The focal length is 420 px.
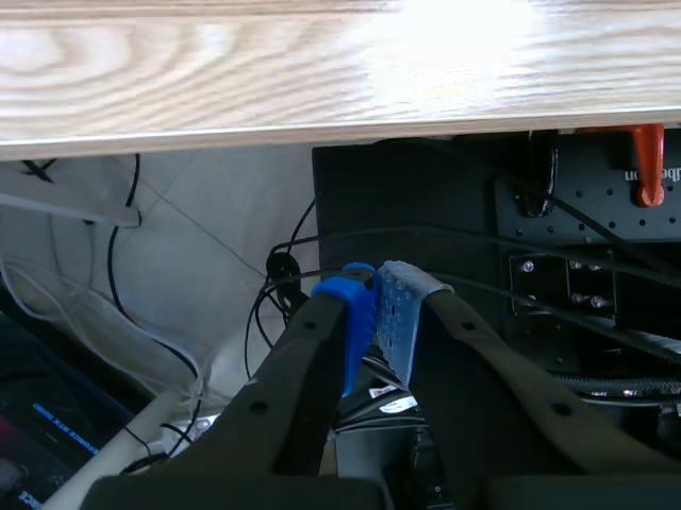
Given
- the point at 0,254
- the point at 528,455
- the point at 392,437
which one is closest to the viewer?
the point at 528,455

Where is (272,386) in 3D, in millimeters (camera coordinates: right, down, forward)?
(-12, 20, 69)

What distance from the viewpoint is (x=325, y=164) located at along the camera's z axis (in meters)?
0.367

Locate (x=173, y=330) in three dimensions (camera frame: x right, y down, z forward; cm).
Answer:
(-34.4, 13.7, 84.5)

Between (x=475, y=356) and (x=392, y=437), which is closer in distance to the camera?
(x=475, y=356)

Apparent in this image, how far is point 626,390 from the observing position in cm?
32.1

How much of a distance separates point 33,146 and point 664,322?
0.407m

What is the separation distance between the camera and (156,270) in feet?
2.751

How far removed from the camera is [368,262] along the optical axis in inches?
14.69

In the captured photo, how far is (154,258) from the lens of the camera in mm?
838

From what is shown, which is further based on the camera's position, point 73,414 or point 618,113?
point 73,414

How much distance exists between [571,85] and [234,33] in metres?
0.116

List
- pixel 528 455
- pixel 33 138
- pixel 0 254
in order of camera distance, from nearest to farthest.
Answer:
pixel 528 455 → pixel 33 138 → pixel 0 254

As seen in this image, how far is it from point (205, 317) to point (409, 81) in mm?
790

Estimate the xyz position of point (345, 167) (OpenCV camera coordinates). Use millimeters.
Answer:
(1, -85, 369)

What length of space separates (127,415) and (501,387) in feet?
2.727

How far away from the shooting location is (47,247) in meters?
0.819

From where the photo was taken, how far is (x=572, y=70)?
145 mm

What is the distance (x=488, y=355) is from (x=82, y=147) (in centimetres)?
13.5

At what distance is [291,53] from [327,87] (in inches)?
0.63

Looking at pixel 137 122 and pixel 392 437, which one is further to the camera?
pixel 392 437

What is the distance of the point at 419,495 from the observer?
0.328m

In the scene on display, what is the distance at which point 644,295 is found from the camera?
0.327 metres
